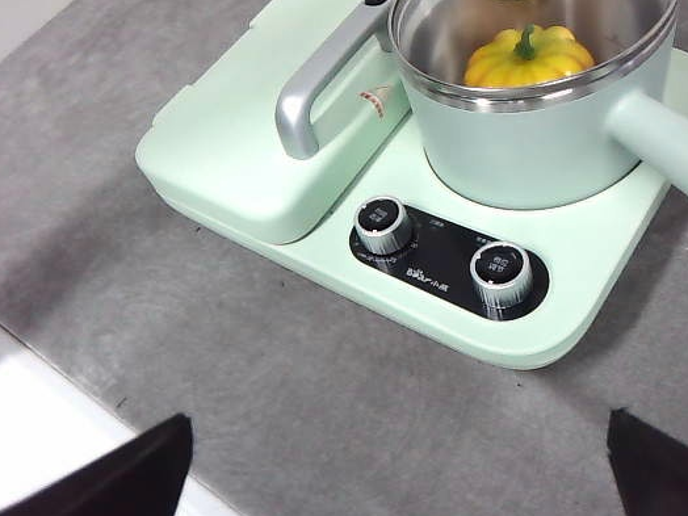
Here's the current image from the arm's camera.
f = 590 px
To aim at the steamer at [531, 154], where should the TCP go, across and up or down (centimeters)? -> Move 7.2 centimetres right and 2.4 centimetres up to align with the steamer at [531, 154].
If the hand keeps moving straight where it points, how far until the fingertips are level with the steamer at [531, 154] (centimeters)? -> Around 22.3 centimetres forward.
